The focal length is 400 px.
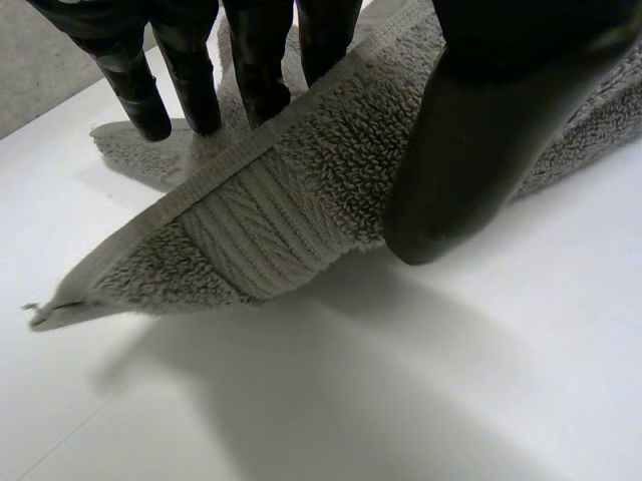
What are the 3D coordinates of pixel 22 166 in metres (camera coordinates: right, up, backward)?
(-0.345, 0.089, -0.449)

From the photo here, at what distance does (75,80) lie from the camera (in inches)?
21.88

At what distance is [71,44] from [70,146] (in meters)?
0.192

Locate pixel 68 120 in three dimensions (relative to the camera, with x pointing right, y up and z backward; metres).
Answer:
(-0.328, 0.160, -0.505)

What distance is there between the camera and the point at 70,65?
1.794ft

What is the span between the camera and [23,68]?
51.6 centimetres

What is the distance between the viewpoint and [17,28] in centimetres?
49.8

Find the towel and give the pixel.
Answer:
[262, 221]

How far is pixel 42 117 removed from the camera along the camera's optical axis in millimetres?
536

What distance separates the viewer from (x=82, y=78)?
0.560m

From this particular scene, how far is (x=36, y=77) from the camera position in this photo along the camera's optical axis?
52.7cm

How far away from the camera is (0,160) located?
1.552 ft
